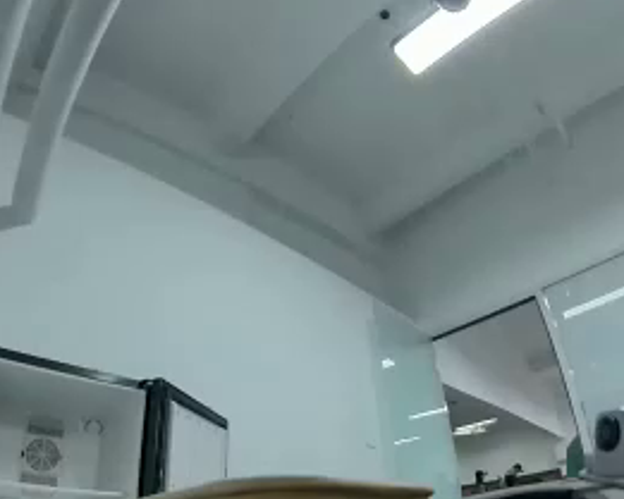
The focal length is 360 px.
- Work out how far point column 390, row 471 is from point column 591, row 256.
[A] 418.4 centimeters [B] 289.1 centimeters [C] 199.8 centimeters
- C
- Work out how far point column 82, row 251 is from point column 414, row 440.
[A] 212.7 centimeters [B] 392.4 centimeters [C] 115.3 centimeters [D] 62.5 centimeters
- A
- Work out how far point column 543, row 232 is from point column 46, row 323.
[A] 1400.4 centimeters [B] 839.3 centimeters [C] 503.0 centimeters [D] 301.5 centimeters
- D
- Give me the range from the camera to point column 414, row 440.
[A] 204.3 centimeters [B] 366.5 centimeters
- A
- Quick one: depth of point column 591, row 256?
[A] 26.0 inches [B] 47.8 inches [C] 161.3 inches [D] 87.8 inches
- D
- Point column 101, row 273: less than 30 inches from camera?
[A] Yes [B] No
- B
